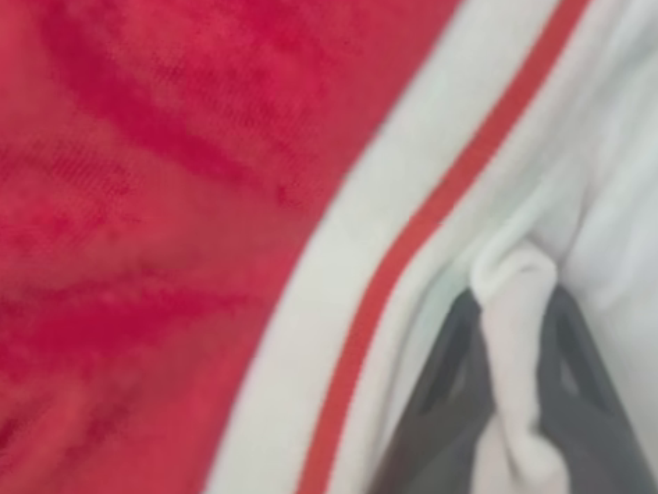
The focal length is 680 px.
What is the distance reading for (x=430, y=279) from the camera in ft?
0.32

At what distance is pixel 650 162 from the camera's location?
0.09m

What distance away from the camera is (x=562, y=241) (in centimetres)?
9.5

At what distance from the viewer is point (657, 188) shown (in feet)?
0.30

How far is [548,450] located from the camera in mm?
71

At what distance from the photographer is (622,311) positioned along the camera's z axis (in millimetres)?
92

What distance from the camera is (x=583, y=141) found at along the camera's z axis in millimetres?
95

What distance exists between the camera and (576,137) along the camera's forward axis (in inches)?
3.71

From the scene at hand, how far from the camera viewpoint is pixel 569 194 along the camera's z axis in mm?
96
